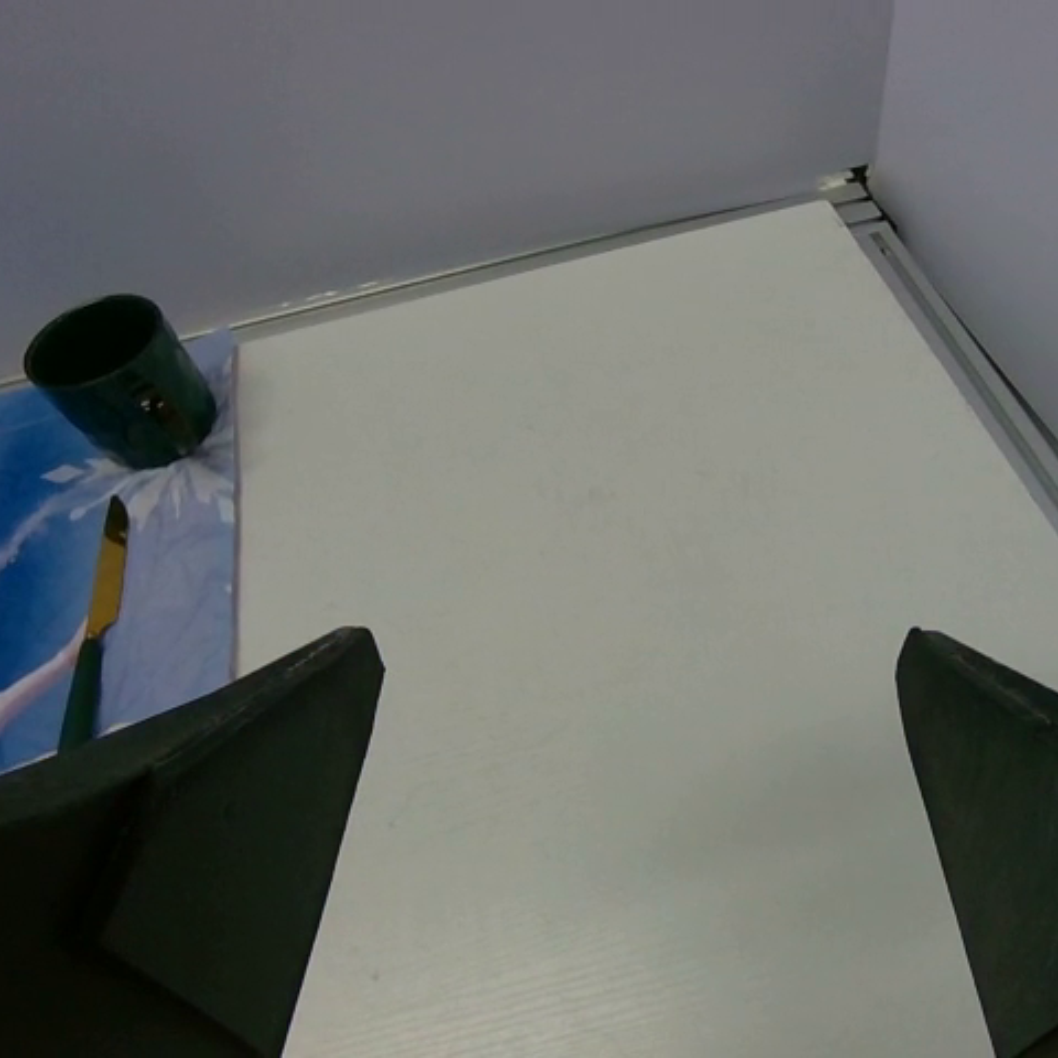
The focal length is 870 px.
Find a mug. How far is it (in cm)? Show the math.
Position in the image: (157, 391)
Edge pixels: (64, 314), (196, 446)
Size in the image = sqrt((196 - 64)^2 + (446 - 314)^2) = 187 px
Actual size ≈ 11.9 cm
Depth = focal length * actual size / size in the image = 870 * 11.9 / 187 = 55.4 cm
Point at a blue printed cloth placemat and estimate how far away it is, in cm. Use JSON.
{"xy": [25, 486], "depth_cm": 59.1}
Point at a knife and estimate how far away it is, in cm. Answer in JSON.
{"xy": [117, 530], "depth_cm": 55.9}
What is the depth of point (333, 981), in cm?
38.9
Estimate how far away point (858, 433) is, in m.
0.547
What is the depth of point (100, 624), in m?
0.516
